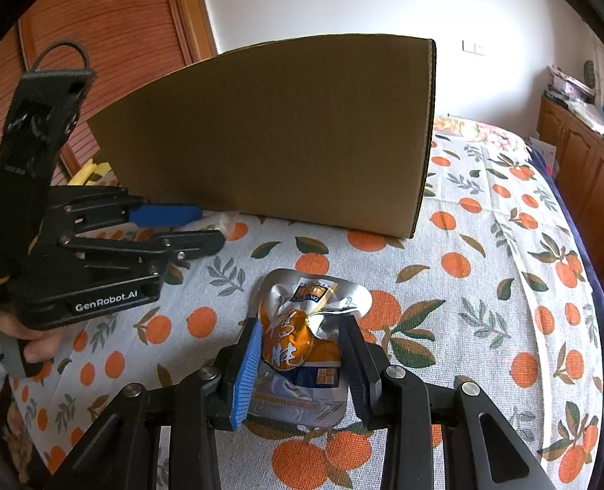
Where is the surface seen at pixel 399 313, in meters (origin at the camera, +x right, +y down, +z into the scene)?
(0.051, 0.036, 0.125)

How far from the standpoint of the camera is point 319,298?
123 millimetres

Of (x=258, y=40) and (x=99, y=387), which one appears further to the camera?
(x=258, y=40)

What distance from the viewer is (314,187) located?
0.15 meters

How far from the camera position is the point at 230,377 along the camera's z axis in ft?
0.24

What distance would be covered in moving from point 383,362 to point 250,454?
0.07 meters

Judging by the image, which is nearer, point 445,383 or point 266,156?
point 445,383

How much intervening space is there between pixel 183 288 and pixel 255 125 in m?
0.11

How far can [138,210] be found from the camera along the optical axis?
150 millimetres

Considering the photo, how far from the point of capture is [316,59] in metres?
0.09

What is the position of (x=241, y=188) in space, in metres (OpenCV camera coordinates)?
(-0.043, -0.041, 0.177)

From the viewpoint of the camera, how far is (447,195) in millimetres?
185

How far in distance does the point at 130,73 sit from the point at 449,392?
1.12 m

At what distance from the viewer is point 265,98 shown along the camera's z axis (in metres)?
0.12

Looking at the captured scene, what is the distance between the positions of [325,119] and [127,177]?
22.0 centimetres

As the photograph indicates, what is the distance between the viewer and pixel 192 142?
0.16m

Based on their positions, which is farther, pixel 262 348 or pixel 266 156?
pixel 266 156
